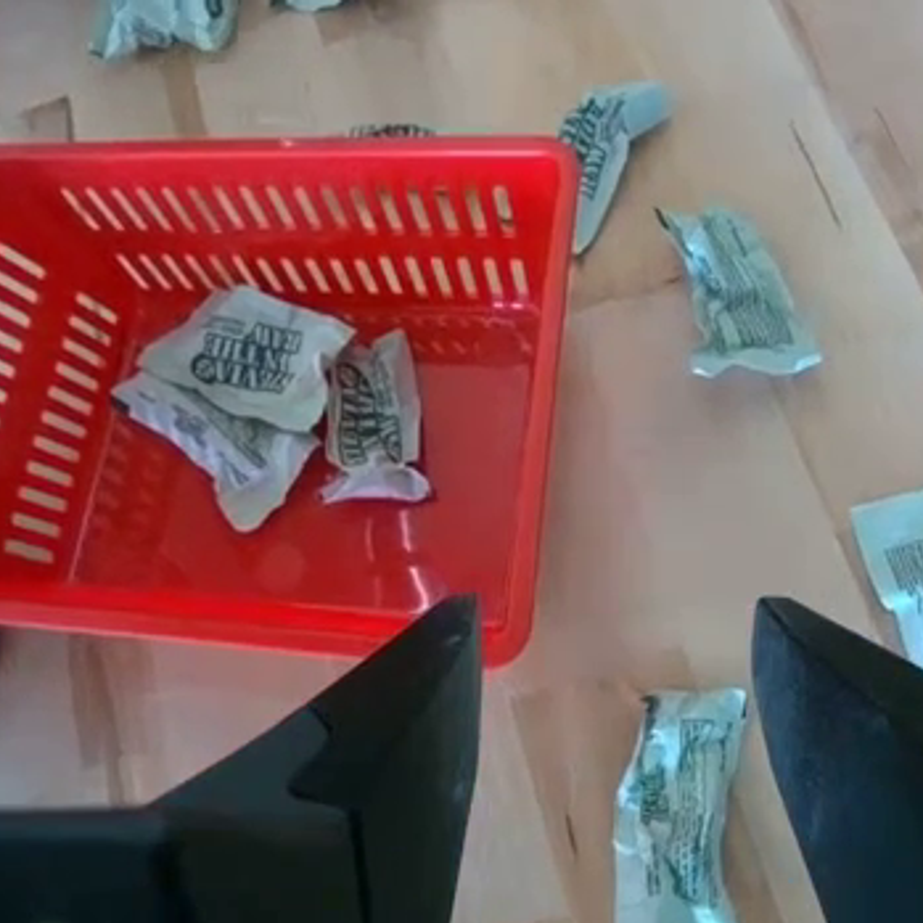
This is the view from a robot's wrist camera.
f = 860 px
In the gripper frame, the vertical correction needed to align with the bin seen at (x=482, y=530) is 3 cm down.
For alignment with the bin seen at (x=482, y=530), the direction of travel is left.
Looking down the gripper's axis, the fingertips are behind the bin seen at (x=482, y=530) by 10 cm.
